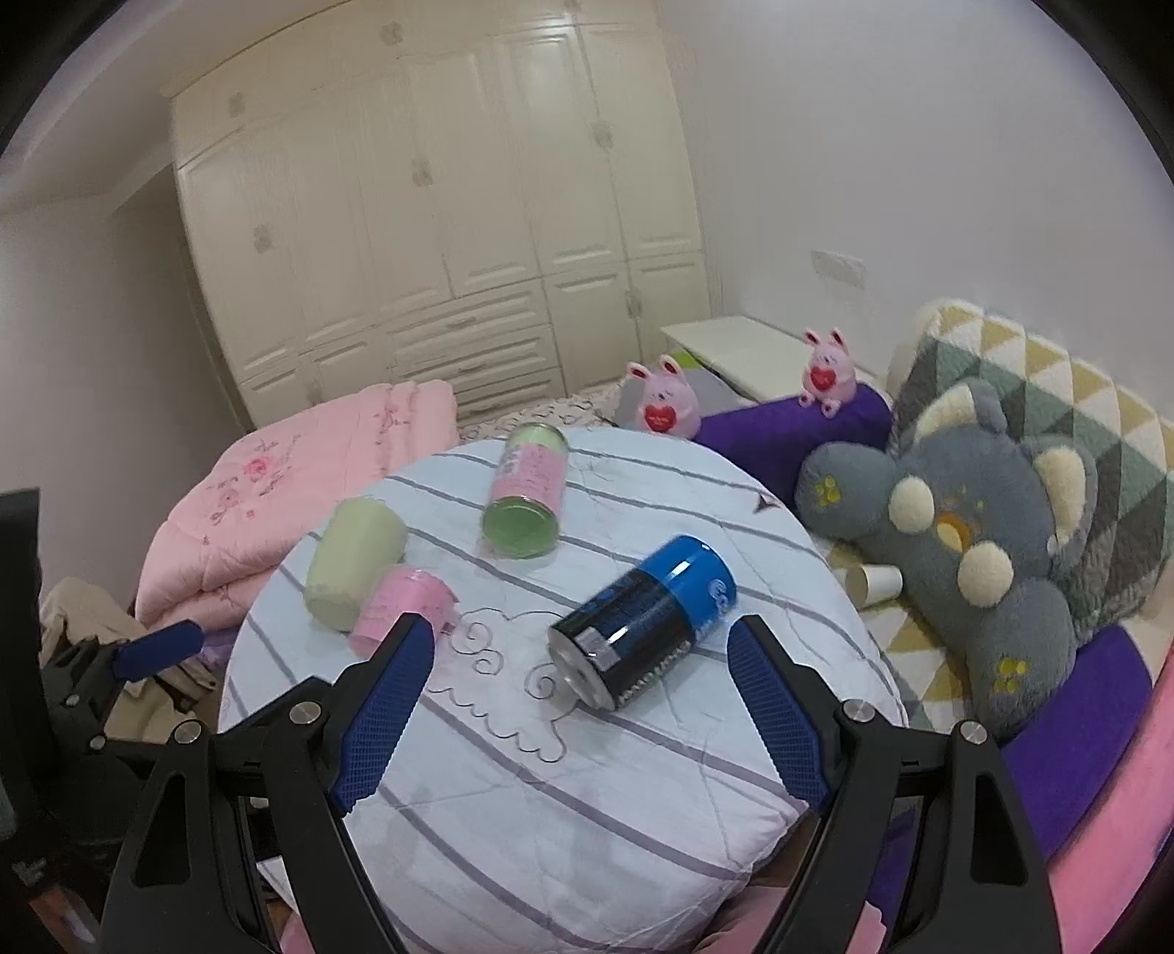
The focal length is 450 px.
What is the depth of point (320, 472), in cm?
102.8
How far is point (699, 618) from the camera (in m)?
0.258
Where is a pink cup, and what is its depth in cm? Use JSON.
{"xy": [405, 591], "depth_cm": 30.2}
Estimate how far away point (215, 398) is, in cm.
266.2
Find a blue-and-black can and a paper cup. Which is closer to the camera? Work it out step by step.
Blue-and-black can: at (629, 634), depth: about 24.1 cm
Paper cup: at (866, 584), depth: about 60.7 cm
Comparison: 24.1 < 60.7
Closer: blue-and-black can
